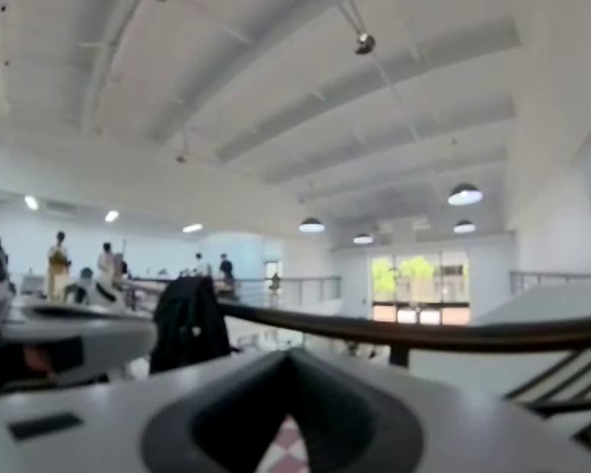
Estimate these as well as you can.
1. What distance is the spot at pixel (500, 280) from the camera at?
About 430cm.
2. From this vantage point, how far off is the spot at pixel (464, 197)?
About 320cm.
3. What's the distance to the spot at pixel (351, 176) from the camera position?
About 541cm.
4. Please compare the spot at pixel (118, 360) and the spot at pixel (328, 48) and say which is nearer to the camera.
The spot at pixel (118, 360).
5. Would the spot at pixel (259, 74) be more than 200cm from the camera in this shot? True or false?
True.
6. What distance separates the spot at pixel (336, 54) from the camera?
About 249cm.
